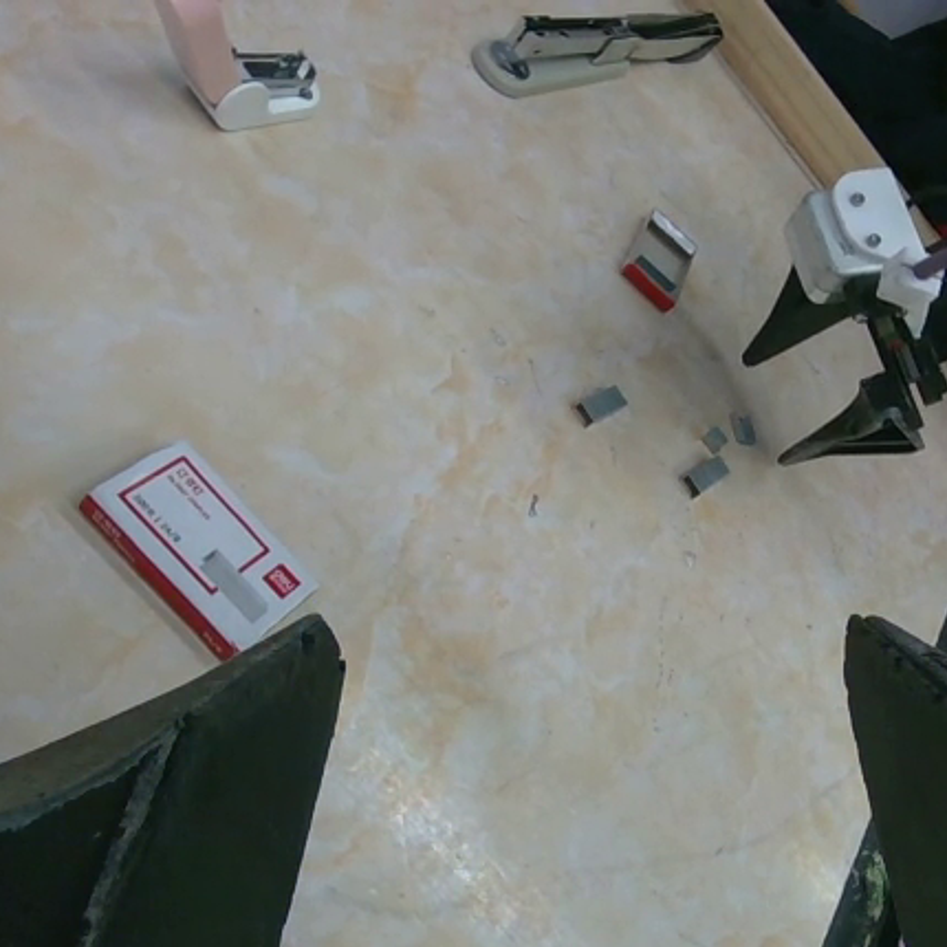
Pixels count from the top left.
lateral correction for the small red-edged box located at [661, 252] - Right by 1.6 inches
the small red-edged box located at [661, 252] ahead of fingertips along the approach axis - 15.9 inches
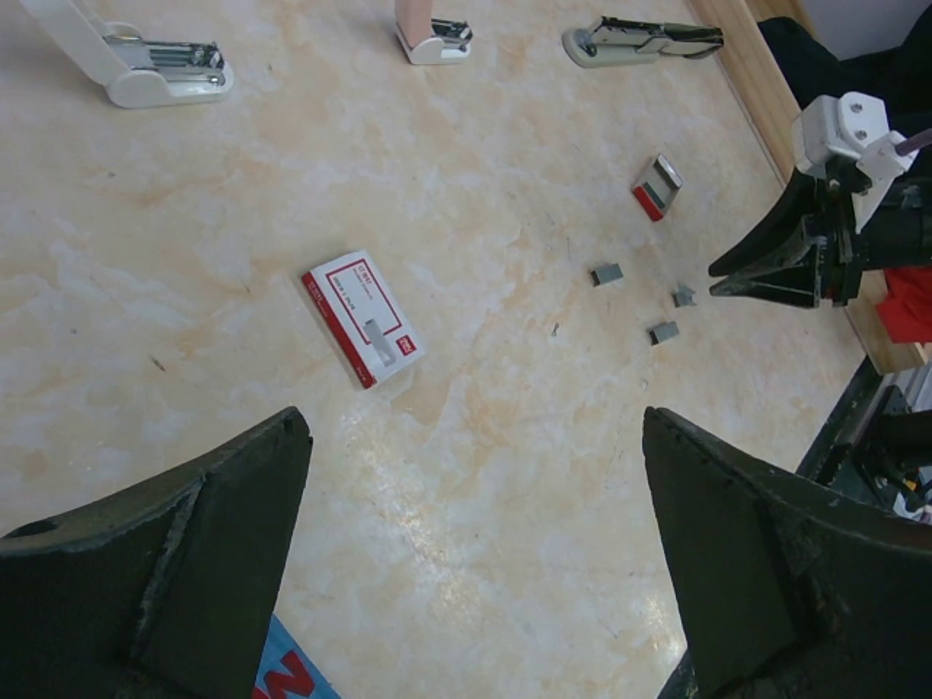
lateral correction for the stapler located at [143, 73] - Left by 6.1 inches
the stapler located at [143, 73] ahead of fingertips along the approach axis - 7.1 inches
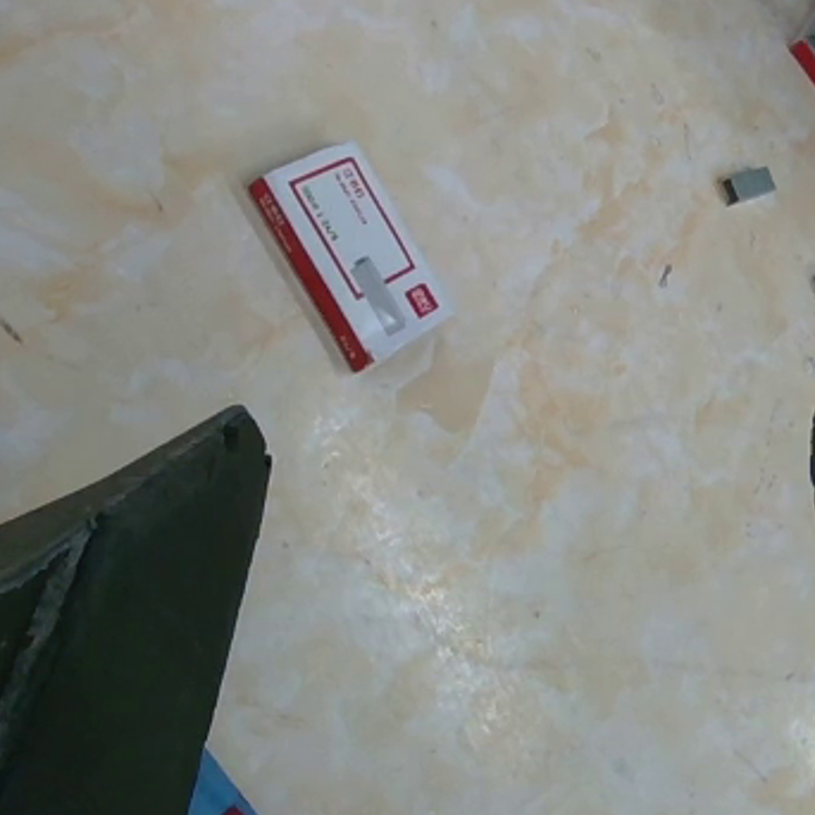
lateral correction for the small box located at [339, 229] - Left by 2.5 inches
the small box located at [339, 229] ahead of fingertips along the approach axis - 5.1 inches
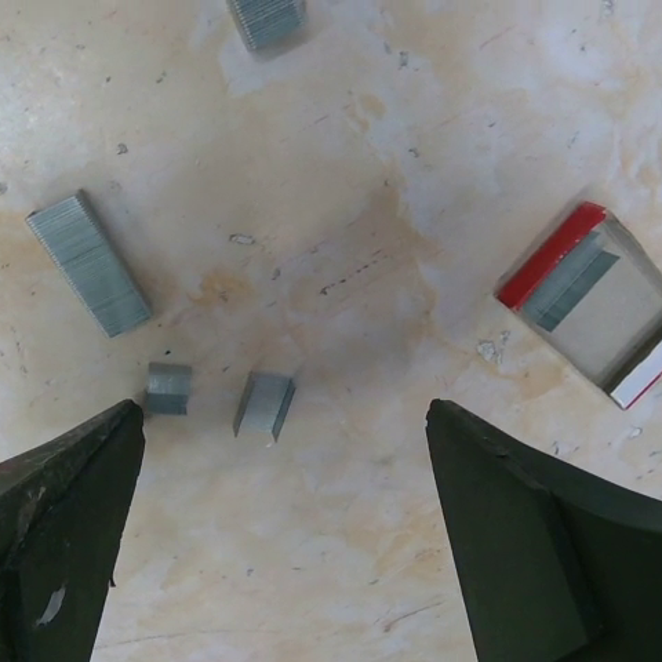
lateral correction for the small red-edged box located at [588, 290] - Right by 3.5 inches
the small red-edged box ahead of fingertips along the approach axis - 1.3 inches
